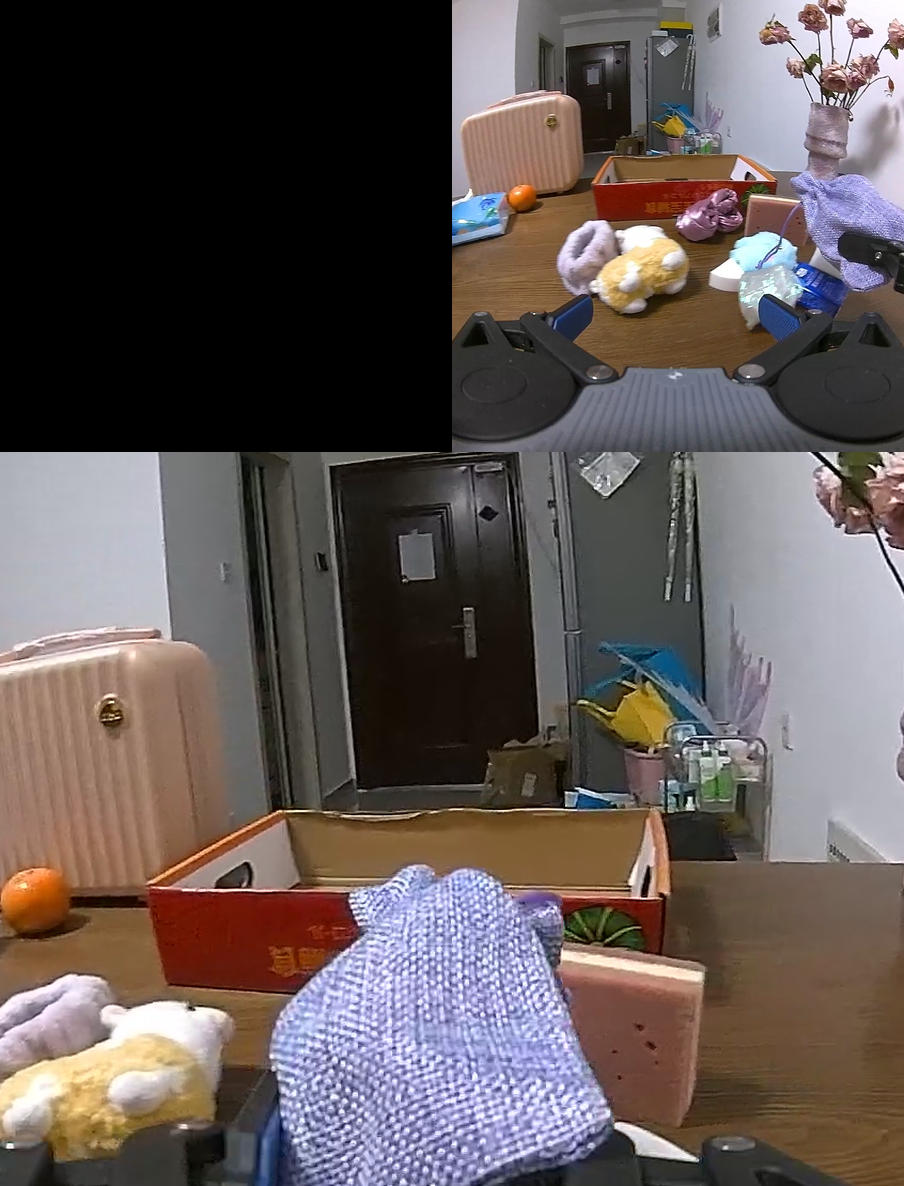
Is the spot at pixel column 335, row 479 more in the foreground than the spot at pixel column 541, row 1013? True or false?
False.
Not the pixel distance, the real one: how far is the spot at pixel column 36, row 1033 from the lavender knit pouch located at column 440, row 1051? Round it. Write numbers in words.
Thirty-one centimetres.
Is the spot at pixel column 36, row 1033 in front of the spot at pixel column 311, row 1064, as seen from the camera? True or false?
False.
